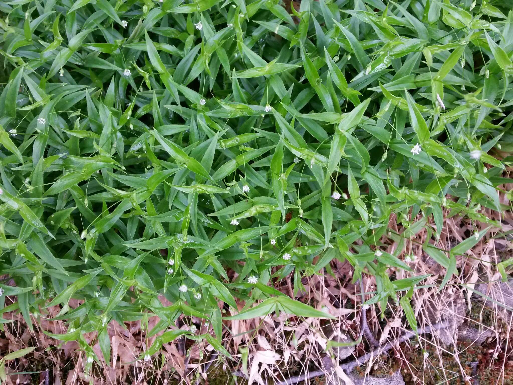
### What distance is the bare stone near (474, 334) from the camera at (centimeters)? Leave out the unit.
63

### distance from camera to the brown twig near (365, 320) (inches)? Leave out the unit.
24

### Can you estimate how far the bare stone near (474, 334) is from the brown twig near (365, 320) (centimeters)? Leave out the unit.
16

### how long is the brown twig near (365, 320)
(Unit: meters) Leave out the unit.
0.09

